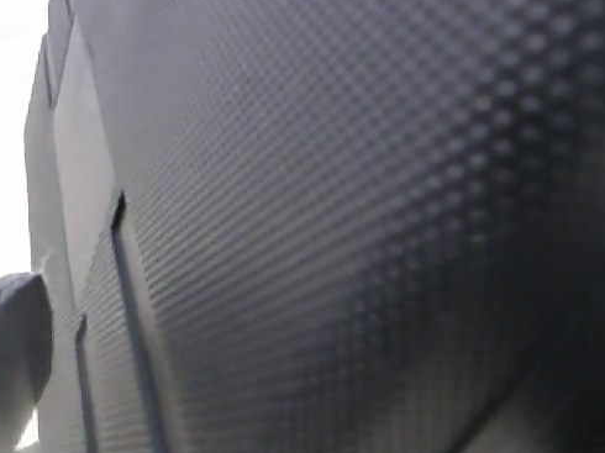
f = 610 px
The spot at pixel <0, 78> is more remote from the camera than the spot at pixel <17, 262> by 14.3 cm.
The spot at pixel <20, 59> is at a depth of 47.1 cm.
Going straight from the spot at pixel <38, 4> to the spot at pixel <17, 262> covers 25.5 cm.
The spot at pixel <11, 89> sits 44.2 cm from the camera.
